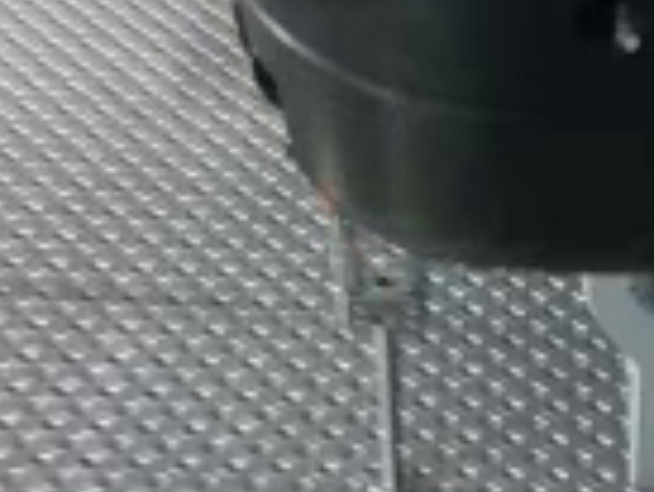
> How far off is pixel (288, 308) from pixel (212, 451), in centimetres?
~9.2 cm.
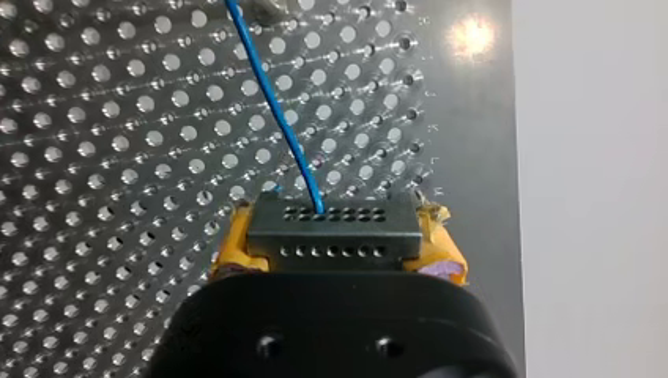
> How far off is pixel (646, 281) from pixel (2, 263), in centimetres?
~46.3 cm.
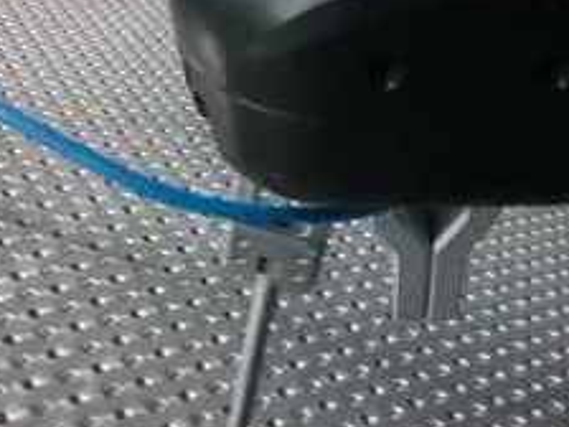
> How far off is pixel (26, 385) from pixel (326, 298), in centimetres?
~15.8 cm.
